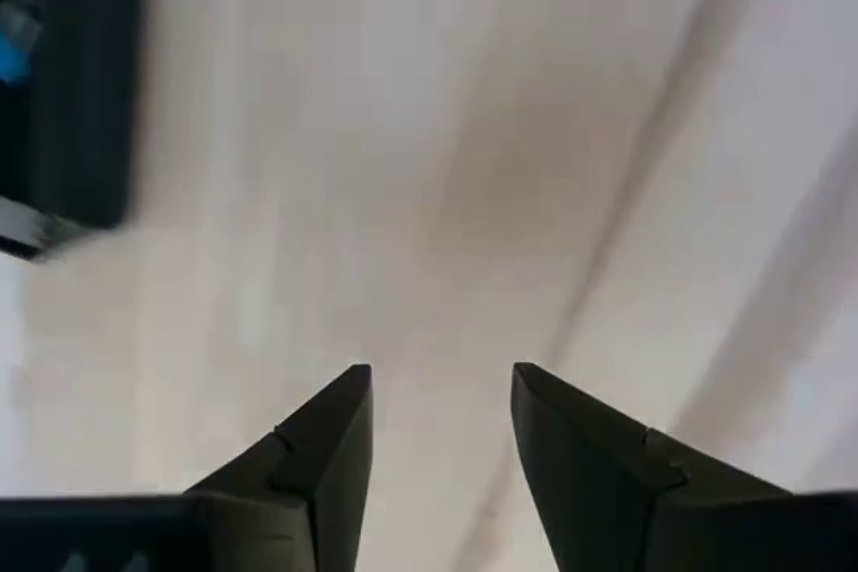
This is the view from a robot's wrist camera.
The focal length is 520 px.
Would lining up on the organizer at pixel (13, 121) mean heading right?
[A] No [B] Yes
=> [A]
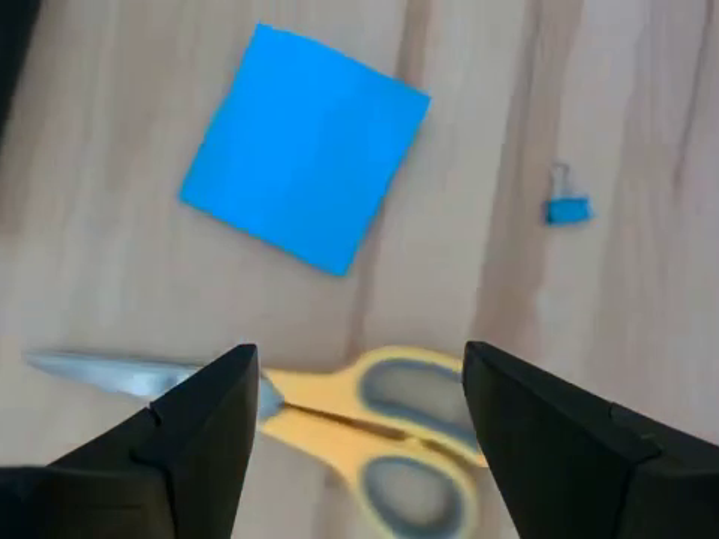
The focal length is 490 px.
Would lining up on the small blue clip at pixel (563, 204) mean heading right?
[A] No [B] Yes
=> [B]
